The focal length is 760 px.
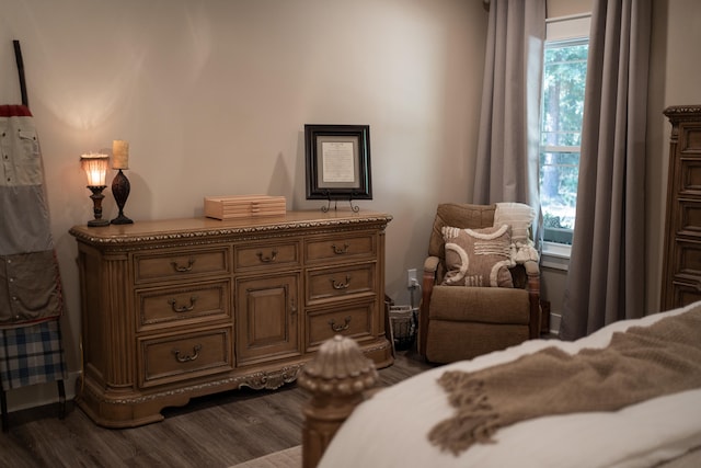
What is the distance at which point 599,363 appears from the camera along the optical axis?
194 cm

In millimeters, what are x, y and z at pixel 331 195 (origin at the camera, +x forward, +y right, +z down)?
(4441, -113, -225)

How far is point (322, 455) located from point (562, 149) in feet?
12.2

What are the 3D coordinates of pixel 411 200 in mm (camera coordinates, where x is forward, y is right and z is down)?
(5137, 413, -231)

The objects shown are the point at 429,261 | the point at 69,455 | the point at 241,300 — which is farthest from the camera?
the point at 429,261

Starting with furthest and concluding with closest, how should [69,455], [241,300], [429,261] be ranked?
1. [429,261]
2. [241,300]
3. [69,455]

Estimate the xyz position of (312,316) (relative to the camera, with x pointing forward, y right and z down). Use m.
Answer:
(4.14, -0.21, 0.45)

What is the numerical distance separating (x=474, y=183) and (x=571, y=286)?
3.52ft

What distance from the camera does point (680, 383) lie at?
74.9 inches

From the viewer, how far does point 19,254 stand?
348 centimetres

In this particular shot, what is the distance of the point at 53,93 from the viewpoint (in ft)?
12.2

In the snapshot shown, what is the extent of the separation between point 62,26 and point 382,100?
79.8 inches

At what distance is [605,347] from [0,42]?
299cm

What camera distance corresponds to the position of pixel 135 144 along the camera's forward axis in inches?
157

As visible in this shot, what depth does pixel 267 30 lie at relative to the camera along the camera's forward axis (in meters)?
4.36

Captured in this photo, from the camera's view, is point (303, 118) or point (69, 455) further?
point (303, 118)

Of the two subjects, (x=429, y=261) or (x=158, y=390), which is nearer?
(x=158, y=390)

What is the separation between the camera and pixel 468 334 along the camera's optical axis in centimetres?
429

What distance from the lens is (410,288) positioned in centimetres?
518

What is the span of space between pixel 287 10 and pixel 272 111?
1.95ft

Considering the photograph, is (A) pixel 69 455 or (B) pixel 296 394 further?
(B) pixel 296 394

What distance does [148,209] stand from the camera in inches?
159

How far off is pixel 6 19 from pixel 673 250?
11.4 feet
